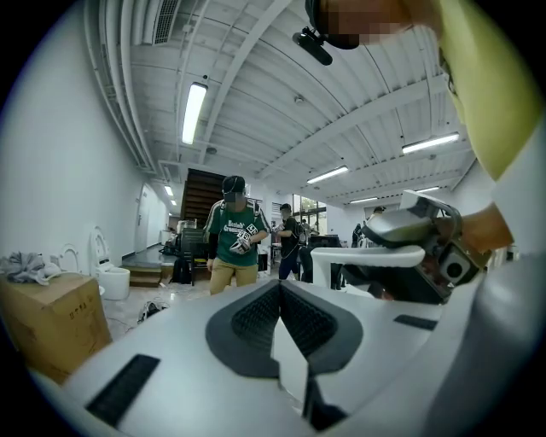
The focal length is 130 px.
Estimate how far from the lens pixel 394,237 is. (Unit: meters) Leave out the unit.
0.08
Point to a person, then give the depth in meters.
232,235, 1.11 metres
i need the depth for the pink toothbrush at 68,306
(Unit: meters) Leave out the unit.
Not in this picture.
